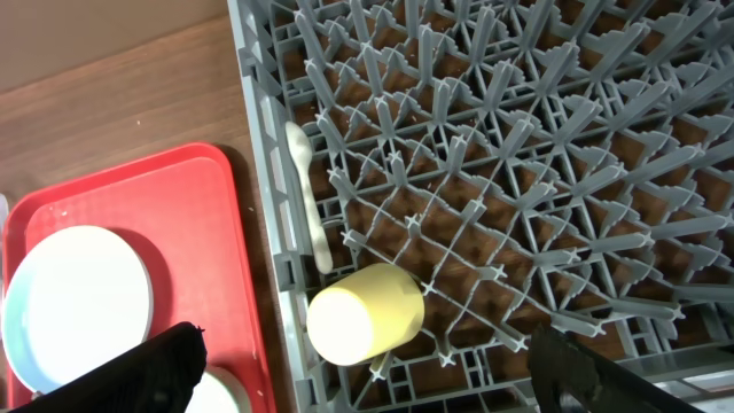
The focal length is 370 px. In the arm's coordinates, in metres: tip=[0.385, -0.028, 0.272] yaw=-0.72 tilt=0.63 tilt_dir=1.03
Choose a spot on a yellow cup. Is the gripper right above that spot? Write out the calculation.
Yellow cup: at (365, 313)
Going straight down, the gripper lands at: (398, 299)
Offset right in the image ≈ -0.022 m
Offset up in the image ≈ -0.008 m
Image right, in the arm's axes = (cos(yaw), sin(yaw)) = (cos(-0.72), sin(-0.72)) = (0.752, -0.659)
Image up, in the arm's axes = (-sin(yaw), cos(yaw)) = (0.659, 0.752)
Move = offset right × image right + offset up × image up = -0.022 × (0.752, -0.659) + (-0.008) × (0.659, 0.752) = (-0.022, 0.008) m
Goal = tip + move = (0.385, -0.028) + (-0.022, 0.008) = (0.363, -0.020) m
Length of the move = √((-0.022)² + 0.008²) = 0.023 m
Lined up (within 0.02 m)? 0.023 ≥ 0.02, so no
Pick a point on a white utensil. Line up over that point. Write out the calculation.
White utensil: at (299, 147)
Going straight down, the gripper lands at: (398, 299)
Offset right in the image ≈ -0.098 m
Offset up in the image ≈ 0.145 m
Image right, in the arm's axes = (cos(yaw), sin(yaw)) = (cos(-0.72), sin(-0.72)) = (0.752, -0.659)
Image up, in the arm's axes = (-sin(yaw), cos(yaw)) = (0.659, 0.752)
Move = offset right × image right + offset up × image up = -0.098 × (0.752, -0.659) + 0.145 × (0.659, 0.752) = (0.022, 0.174) m
Goal = tip + move = (0.385, -0.028) + (0.022, 0.174) = (0.407, 0.146) m
Length of the move = √(0.022² + 0.174²) = 0.175 m
Lined up already (within 0.02 m)? 0.175 ≥ 0.02, so no
